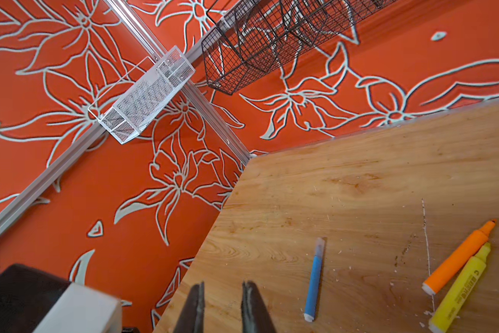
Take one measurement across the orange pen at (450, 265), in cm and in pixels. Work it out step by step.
Physical size ≈ 12.2 cm
Edges: (425, 292), (495, 220)
Size in the image = √((495 − 425)² + (292 − 220)²) = 100 px
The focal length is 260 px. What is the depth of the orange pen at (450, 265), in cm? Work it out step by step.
Distance from the camera = focal length × physical size / size in the image = 260 × 12.2 / 100 = 31.7 cm
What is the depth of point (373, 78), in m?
0.557
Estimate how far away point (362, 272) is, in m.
0.397
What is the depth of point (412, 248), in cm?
37.3
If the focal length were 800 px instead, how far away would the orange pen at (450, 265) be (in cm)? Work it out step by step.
Distance from the camera = focal length × physical size / size in the image = 800 × 12.2 / 100 = 97.6 cm
